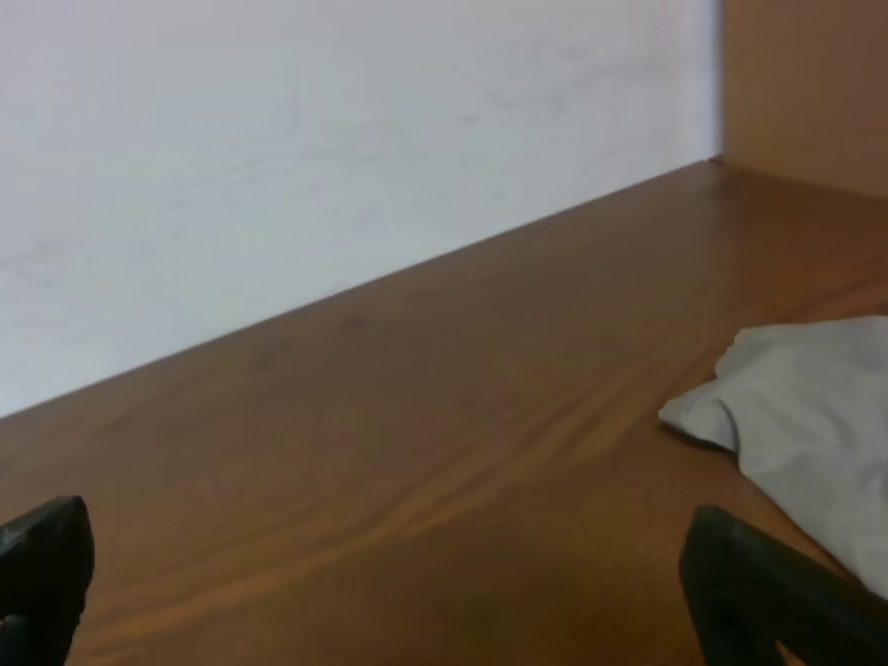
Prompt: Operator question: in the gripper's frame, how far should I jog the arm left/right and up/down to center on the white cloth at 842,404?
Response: right 21.9 cm, down 8.1 cm

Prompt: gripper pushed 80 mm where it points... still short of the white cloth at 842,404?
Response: yes

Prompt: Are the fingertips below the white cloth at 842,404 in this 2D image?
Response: yes

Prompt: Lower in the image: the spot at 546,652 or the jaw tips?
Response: the spot at 546,652

